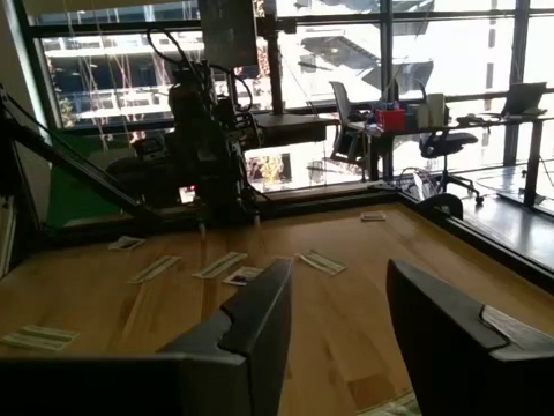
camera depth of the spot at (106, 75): 2836mm
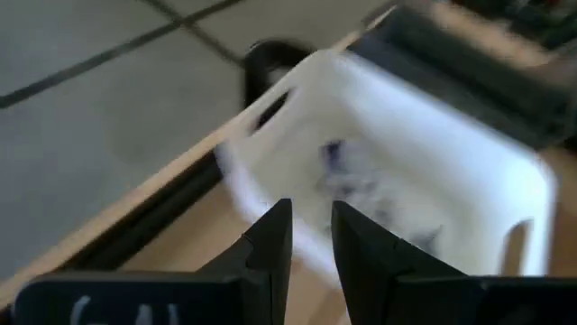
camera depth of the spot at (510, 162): 207mm
